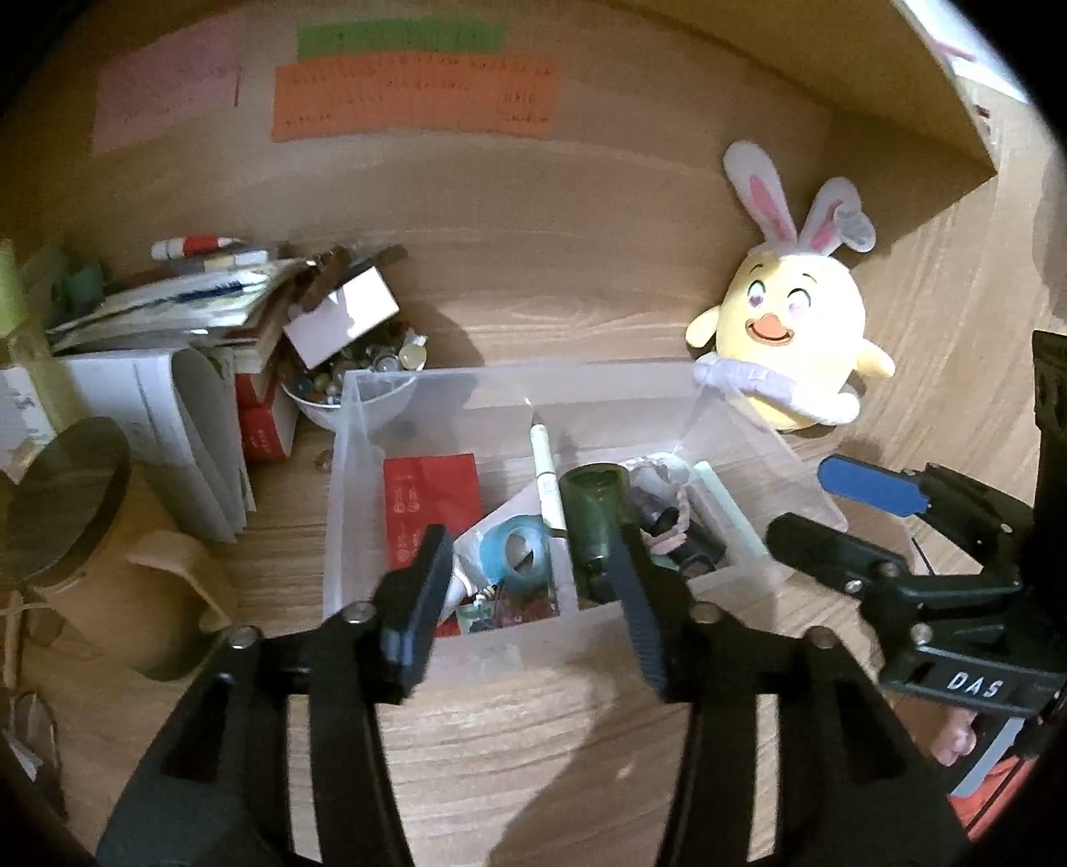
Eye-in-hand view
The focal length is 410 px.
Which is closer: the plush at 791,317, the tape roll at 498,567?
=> The tape roll is closest.
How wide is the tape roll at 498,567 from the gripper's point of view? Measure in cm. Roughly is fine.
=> About 3 cm.
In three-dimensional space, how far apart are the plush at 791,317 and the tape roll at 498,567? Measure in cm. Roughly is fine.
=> About 31 cm.
